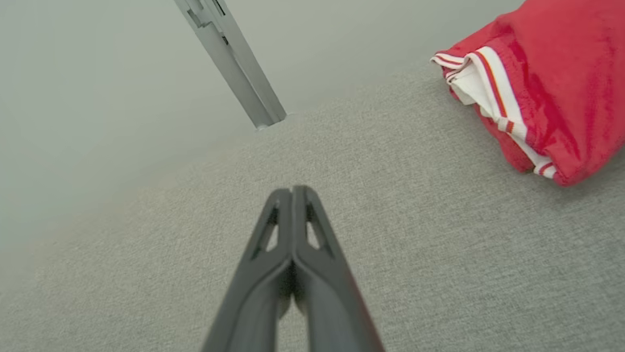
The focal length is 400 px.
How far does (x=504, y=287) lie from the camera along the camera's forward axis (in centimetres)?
21.5

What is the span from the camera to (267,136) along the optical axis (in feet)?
1.564

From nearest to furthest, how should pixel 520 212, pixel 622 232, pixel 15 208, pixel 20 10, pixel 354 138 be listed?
1. pixel 622 232
2. pixel 520 212
3. pixel 354 138
4. pixel 20 10
5. pixel 15 208

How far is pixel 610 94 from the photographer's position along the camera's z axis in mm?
226

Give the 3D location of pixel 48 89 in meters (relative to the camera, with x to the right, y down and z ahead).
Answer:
(-0.550, -0.180, 0.773)

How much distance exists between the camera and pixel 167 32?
71.9cm

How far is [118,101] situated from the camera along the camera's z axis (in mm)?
797

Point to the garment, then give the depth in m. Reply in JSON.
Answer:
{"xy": [617, 39], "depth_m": 0.235}

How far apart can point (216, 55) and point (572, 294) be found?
2.273ft

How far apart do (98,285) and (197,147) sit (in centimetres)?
52.0

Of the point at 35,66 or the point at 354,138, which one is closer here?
the point at 354,138

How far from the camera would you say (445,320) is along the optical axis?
21.5 centimetres

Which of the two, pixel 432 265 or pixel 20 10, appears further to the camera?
pixel 20 10

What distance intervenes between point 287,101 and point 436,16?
0.311 meters

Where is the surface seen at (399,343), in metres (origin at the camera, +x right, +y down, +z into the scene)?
(0.045, 0.089, 0.216)

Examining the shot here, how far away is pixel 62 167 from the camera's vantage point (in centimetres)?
88.8

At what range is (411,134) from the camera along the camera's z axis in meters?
0.344

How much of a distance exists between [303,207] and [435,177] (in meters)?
0.215
